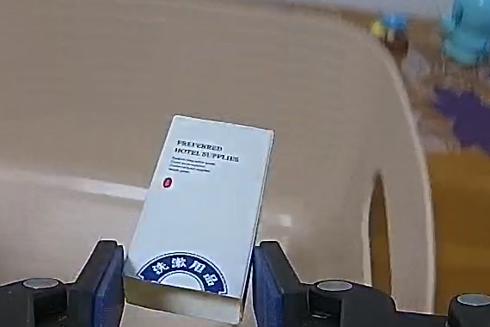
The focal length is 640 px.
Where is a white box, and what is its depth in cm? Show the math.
Pixel: (191, 246)
Opposite edges: (144, 206), (256, 228)
Apparent size = √((256 − 144)² + (228 − 206)²) = 114 px
Real size ≈ 2.7 cm
Distance = focal length × real size ÷ apparent size = 640 × 2.7 ÷ 114 = 15.2 cm
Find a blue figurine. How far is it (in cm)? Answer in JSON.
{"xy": [473, 25], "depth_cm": 47.5}
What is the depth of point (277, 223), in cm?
33.5
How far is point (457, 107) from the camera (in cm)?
44.2
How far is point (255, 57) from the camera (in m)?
0.30
